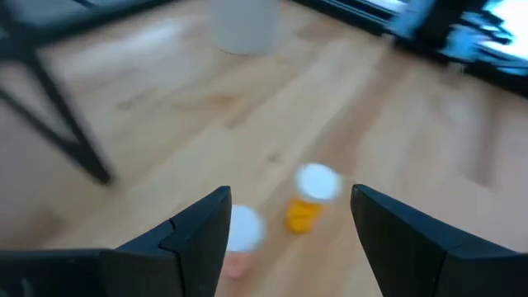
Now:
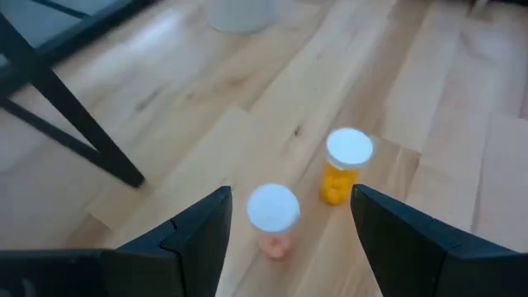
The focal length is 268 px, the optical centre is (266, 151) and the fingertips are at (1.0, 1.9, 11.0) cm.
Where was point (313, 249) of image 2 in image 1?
[271, 273]
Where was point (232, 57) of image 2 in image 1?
[224, 75]
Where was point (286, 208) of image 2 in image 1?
[250, 229]
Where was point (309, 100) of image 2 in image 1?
[290, 130]
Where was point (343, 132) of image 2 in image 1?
[314, 168]
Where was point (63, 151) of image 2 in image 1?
[33, 136]
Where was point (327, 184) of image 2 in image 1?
[292, 213]
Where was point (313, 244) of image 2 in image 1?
[272, 268]
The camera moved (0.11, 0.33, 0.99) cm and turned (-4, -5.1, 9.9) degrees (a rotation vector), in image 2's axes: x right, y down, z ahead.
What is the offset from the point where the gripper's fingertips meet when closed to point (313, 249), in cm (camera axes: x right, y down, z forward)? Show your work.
Match in image 1: (271, 273)
Lens distortion: small
Without the rotation = (271, 273) rotated by (4, 5.1, -9.9) degrees = (313, 247)
Shift in y = 247 - 249 = -2 px, too small to triangulate
Depth ≈ 18.2 cm
Right of the camera = (x - centre x) × depth / focal length = (313 - 266) × 18.2 / 268 = 3.2 cm
Down from the camera = (y - centre y) × depth / focal length = (249 - 151) × 18.2 / 268 = 6.7 cm
Offset = (right, down, depth) - fingertips = (3.2, 6.7, 18.2) - (1.0, 1.9, 11.0) = (2.2, 4.8, 7.2) cm
If I closed now, would that point be between the fingertips? no
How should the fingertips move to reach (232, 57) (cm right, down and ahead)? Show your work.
Match in image 1: (224, 75)
Lens distortion: small
Without the rotation = (224, 75) rotated by (4, 5.1, -9.9) degrees = (233, 62)
Shift in y = 62 - 57 = 5 px, too small to triangulate
Depth ≈ 31.4 cm
Right of the camera = (x - centre x) × depth / focal length = (232 - 266) × 31.4 / 268 = -4.0 cm
Down from the camera = (y - centre y) × depth / focal length = (57 - 151) × 31.4 / 268 = -11.0 cm
Offset = (right, down, depth) - fingertips = (-4.0, -11.0, 31.4) - (1.0, 1.9, 11.0) = (-5.0, -12.9, 20.4) cm
If I closed now, would that point be between the fingertips? no
